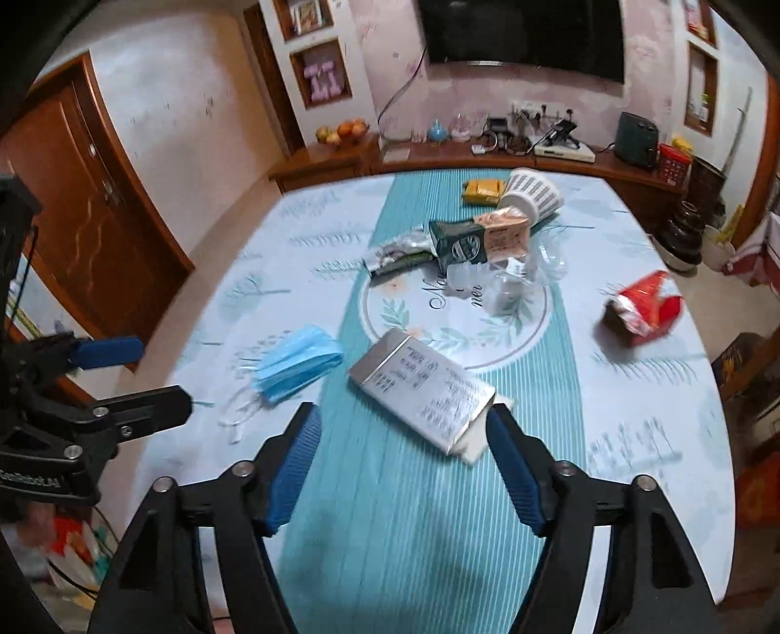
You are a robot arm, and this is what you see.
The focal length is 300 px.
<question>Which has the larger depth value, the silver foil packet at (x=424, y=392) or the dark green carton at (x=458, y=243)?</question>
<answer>The dark green carton is the farther one.</answer>
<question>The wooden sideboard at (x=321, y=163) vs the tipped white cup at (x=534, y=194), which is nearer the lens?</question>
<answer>The nearer one is the tipped white cup.</answer>
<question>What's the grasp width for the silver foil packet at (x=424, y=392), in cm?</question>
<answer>Around 6.1cm across.</answer>
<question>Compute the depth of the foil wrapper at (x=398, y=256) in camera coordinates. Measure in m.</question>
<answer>Estimated at 0.344m.</answer>
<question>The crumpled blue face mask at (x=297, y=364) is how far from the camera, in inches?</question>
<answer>Its depth is about 10.2in.</answer>
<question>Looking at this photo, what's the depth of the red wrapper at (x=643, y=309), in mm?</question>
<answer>209mm or so.</answer>
